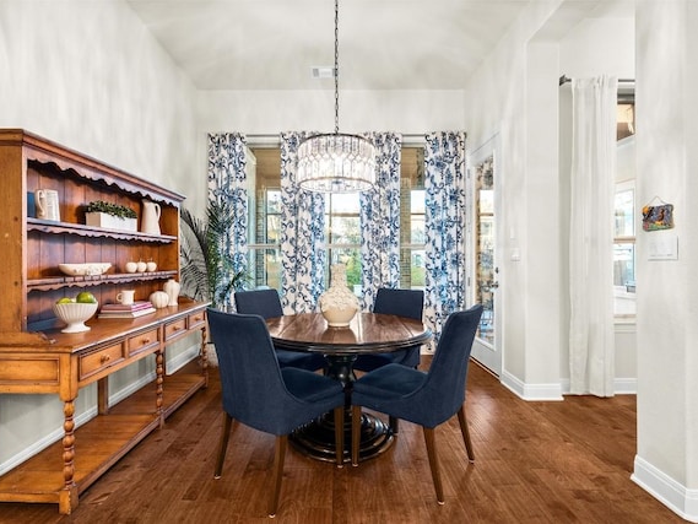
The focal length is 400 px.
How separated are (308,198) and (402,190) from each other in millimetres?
1233

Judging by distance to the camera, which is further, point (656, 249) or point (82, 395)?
point (82, 395)

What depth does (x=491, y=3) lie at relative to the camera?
3.37m

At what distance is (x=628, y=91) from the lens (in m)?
3.72

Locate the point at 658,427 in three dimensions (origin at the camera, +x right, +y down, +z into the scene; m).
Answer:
(1.56, 0.84, 2.09)

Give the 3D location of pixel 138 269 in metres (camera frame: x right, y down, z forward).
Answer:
(-1.62, 0.06, 3.02)

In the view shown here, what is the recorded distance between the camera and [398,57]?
4191mm

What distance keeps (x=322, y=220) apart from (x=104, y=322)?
9.51 ft

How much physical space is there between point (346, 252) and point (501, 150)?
214 cm

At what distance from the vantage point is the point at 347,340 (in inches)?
87.7

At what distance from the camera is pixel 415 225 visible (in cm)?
519

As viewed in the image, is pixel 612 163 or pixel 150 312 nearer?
pixel 150 312

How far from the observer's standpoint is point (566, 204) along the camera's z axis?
366 cm

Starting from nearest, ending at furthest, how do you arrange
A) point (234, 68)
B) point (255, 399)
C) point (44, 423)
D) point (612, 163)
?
point (255, 399) → point (44, 423) → point (612, 163) → point (234, 68)

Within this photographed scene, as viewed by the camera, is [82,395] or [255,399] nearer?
[255,399]

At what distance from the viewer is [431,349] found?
4945 mm

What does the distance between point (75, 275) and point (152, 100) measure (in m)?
2.23

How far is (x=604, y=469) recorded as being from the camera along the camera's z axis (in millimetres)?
2348

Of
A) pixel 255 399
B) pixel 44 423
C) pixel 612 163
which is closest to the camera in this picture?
pixel 255 399

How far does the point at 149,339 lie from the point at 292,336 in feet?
3.37

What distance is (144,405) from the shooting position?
3.08 metres

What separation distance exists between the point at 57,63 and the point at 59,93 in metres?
0.19

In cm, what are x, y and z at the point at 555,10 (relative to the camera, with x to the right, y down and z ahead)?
(151, -185, 301)
